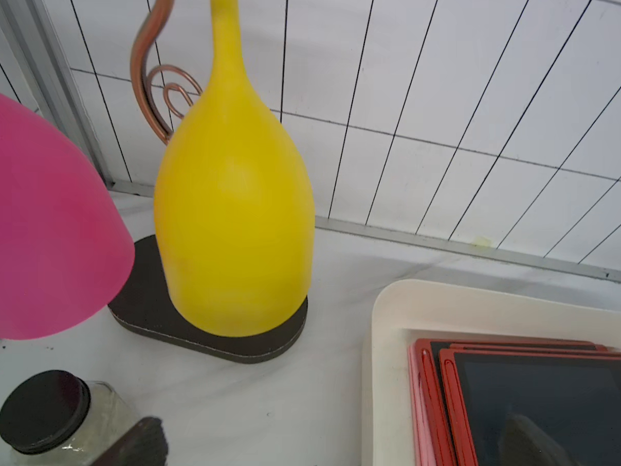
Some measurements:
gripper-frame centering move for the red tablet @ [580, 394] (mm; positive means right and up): [275, -221]
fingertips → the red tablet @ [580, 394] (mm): 403
